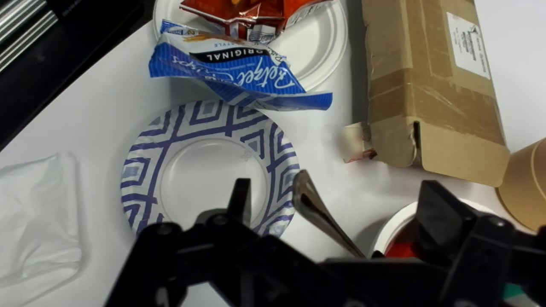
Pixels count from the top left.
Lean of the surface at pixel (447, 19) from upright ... 77°
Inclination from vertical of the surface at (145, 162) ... 30°
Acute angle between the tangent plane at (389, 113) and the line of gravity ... 39°
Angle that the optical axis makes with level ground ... 67°
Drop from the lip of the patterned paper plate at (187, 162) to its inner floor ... 1.4 inches
